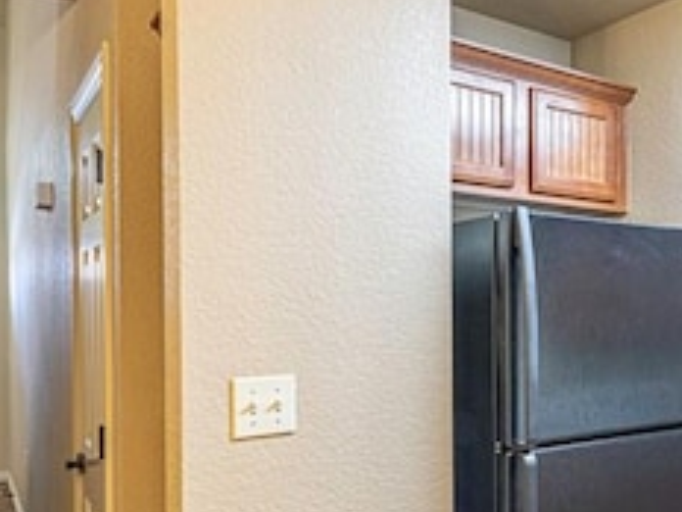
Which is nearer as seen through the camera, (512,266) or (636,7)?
(512,266)

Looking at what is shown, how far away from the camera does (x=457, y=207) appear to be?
8.02 ft

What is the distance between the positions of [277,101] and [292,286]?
384 mm

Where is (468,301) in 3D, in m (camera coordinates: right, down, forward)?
(0.33, 0.12, 1.93)

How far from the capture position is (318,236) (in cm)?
173

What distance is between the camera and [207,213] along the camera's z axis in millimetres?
1652

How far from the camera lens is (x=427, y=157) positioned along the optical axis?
185cm

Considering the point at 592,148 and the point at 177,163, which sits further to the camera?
the point at 592,148

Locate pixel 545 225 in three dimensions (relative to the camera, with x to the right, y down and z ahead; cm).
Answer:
(49, -8, 179)

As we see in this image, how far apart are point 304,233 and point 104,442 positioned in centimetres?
98

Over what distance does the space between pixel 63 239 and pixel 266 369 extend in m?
1.84

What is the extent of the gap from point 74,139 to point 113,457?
123 centimetres

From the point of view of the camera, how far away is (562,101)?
2.46m

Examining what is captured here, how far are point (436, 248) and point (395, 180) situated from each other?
0.18 meters

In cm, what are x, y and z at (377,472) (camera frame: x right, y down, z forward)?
(9, 49, 174)

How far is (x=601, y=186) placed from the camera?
2536mm

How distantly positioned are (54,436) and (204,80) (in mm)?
2553

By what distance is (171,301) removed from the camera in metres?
1.66

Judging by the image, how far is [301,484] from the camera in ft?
5.50

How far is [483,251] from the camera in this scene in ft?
6.14
